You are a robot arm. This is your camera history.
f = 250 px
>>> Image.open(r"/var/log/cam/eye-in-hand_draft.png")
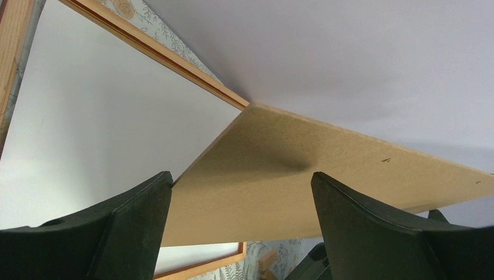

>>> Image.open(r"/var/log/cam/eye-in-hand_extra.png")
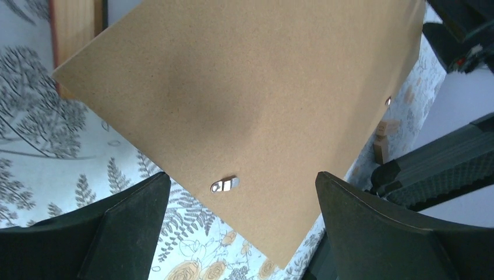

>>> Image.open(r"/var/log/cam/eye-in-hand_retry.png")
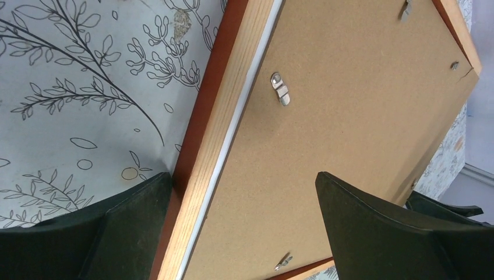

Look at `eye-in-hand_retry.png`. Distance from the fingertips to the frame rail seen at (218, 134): 28 mm.
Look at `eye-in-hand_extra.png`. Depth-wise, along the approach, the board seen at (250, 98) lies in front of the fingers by 53 mm.
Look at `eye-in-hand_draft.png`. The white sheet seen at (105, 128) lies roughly 232 mm from the fingertips.
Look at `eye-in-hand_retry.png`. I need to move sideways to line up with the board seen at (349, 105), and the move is 90 mm right.
